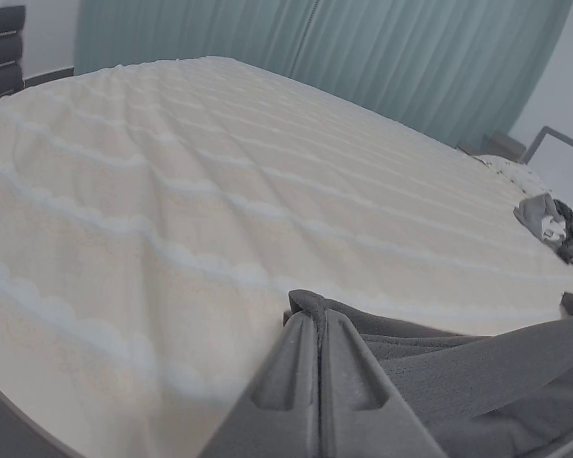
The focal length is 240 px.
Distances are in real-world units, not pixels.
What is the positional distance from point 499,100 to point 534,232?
146.7 centimetres

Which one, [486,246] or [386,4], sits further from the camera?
[386,4]

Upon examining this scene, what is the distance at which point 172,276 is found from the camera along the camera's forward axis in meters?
0.152

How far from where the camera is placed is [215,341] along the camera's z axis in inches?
5.22

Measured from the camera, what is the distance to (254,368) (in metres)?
0.128

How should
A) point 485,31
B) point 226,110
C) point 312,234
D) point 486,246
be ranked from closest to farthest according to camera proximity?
1. point 312,234
2. point 486,246
3. point 226,110
4. point 485,31

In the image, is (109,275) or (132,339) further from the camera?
(109,275)

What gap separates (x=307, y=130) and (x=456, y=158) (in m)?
0.849

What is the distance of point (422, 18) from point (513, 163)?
106.5cm

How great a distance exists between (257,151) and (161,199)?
0.158 metres

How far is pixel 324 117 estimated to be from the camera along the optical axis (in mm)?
601

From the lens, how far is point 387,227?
0.276 meters

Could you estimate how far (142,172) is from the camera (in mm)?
211

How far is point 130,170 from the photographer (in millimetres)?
210

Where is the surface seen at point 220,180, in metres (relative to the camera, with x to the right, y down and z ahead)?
(-0.068, -0.048, 0.242)

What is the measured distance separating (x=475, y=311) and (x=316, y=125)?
0.467 metres

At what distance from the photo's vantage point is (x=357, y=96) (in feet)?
4.467

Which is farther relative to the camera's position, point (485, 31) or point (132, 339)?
point (485, 31)

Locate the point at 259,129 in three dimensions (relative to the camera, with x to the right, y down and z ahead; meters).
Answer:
(-0.048, -0.164, 0.382)

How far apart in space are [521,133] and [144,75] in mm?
2318

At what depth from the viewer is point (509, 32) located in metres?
0.847

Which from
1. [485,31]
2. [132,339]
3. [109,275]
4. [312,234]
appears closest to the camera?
[132,339]

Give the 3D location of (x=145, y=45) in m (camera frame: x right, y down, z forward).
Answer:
(-1.023, -1.208, 1.268)
